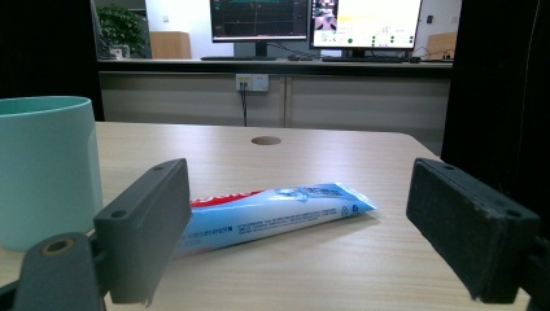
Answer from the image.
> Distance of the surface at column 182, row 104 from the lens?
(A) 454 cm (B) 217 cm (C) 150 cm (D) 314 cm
(C) 150 cm
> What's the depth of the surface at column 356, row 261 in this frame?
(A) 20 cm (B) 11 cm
(A) 20 cm
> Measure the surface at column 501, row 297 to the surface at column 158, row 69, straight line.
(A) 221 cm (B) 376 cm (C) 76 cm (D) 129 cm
(D) 129 cm
